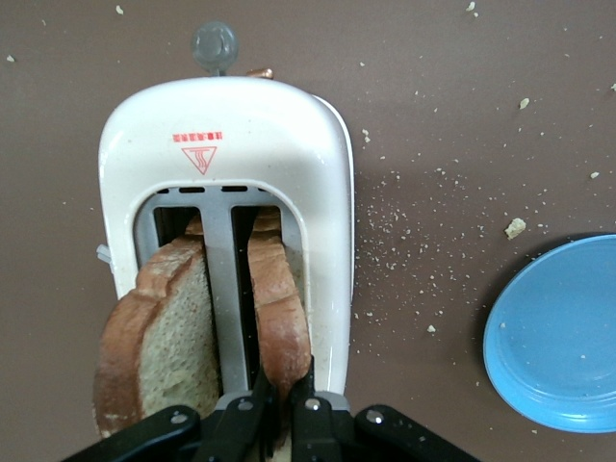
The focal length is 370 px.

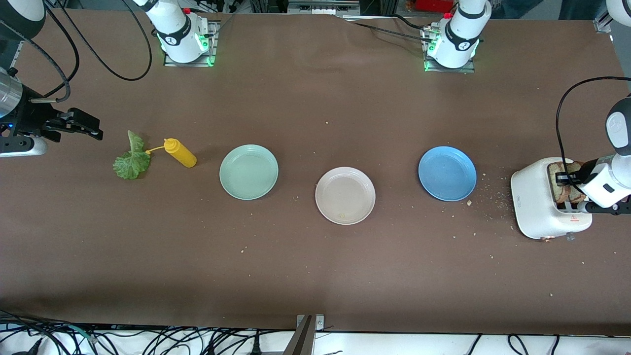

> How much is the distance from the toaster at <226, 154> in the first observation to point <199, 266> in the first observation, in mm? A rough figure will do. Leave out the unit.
58
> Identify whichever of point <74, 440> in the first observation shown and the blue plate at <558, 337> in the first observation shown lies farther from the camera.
point <74, 440> in the first observation shown
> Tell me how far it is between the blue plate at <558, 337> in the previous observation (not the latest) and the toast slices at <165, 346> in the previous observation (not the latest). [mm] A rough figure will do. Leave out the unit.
359
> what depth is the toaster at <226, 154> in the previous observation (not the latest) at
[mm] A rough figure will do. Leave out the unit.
175
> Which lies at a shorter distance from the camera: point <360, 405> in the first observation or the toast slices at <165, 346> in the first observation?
toast slices at <165, 346> in the first observation
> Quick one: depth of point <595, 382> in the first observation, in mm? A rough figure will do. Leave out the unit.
359
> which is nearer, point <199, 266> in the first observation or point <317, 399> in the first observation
point <317, 399> in the first observation
